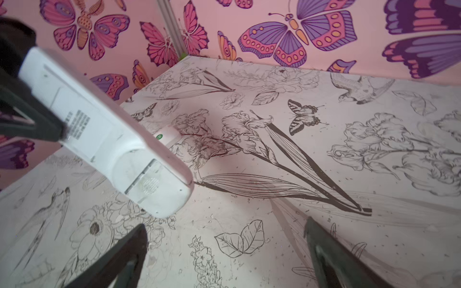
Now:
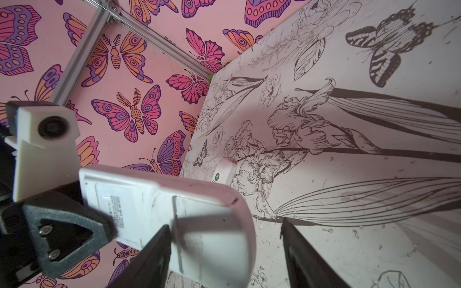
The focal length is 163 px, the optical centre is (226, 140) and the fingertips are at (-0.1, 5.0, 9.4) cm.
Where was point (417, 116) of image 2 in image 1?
[297, 155]
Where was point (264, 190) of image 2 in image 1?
[199, 162]
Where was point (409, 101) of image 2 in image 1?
[298, 147]
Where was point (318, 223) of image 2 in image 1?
[229, 191]
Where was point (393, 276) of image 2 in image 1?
[258, 222]
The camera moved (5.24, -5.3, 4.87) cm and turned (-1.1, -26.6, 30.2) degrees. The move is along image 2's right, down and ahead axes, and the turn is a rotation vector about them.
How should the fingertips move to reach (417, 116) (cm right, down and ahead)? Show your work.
Same point in image 1: (297, 155)
Lens distortion: small, but non-square pixels can throw off triangulation
Depth ~ 13.5 cm
Right of the camera ~ 15.9 cm
Down from the camera ~ -1.8 cm
From the fingertips = (right, down, depth) - fingertips = (15.9, -1.8, 13.5) - (-0.1, 5.0, 9.4) = (16.0, -6.8, 4.1) cm
Between the fingers? no
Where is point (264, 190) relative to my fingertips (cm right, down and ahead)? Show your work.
Same point in image 1: (199, 162)
Lens distortion: small
Without the rotation = (199, 162) rotated by (1.1, 26.6, -30.2) degrees = (288, 151)
Disparity in y = 151 - 190 = -39 px
Pixels from centre = 151 - 140 = 11 px
Depth = (focal length * move down - pixels from centre * move ahead) / disparity = (163 * (-5.3) - 11 * 4.87) / (-39) = (-863.9 - 53.57) / (-39) = -917.47 / (-39) = 23.5 cm
Right of the camera ~ 5.5 cm
Down from the camera ~ 6.8 cm
From the fingertips = (right, down, depth) - fingertips = (5.5, 6.8, 23.5) - (-0.1, 5.0, 9.4) = (5.6, 1.8, 14.1) cm
Between the fingers? no
